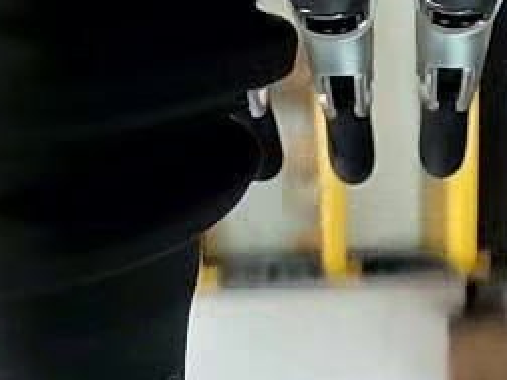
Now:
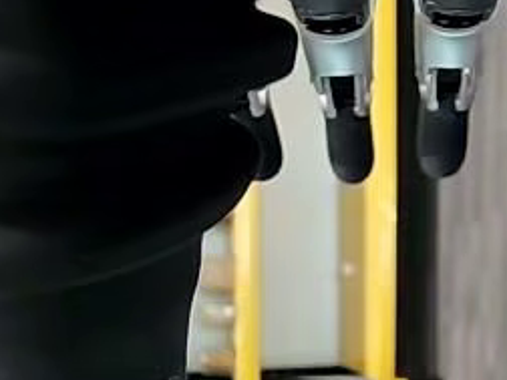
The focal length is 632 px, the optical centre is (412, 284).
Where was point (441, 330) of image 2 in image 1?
out of view
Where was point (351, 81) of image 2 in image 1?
on the gripper
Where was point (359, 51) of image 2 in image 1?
on the gripper
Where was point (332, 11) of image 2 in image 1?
on the gripper
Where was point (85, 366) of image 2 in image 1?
on the gripper
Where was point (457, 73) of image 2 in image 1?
on the gripper
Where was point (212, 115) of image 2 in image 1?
on the gripper
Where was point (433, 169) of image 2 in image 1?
on the gripper
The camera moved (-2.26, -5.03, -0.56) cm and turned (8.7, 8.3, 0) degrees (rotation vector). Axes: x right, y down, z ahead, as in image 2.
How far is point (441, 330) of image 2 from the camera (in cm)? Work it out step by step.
Match in image 1: out of view, so can't triangulate
Estimated depth ≈ 136.0 cm
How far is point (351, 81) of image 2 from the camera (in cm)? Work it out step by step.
Match in image 1: it moves with the camera, so can't triangulate
Estimated depth ≈ 16.6 cm
